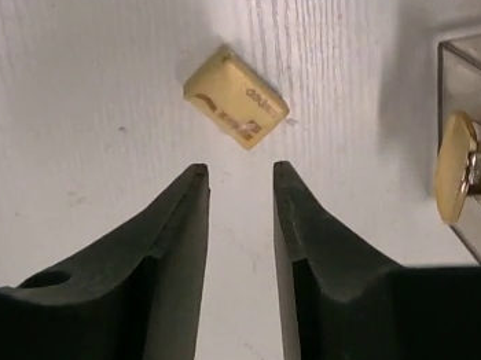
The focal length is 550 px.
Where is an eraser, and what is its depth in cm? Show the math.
Position in the image: (237, 96)
Edge pixels: (201, 66), (269, 131)
Size in pixels = sqrt((269 - 201)^2 + (131 - 66)^2) = 94 px
Physical size ≈ 3.4 cm
Distance from the camera = focal length * physical size / size in pixels = 550 * 3.4 / 94 = 19.9 cm
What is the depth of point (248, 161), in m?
0.21
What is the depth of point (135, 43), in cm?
18.8
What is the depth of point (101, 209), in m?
0.21
